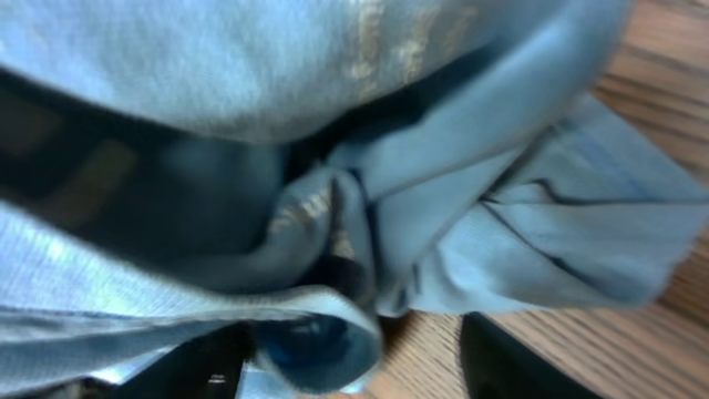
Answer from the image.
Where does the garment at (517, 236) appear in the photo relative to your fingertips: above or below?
In the photo, the garment at (517, 236) is above the fingertips.
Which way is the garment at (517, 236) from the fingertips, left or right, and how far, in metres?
0.046 metres right, roughly.
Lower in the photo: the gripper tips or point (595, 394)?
Point (595, 394) is lower in the photo.
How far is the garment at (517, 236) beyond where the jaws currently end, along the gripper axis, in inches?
Close to 0.6 inches.
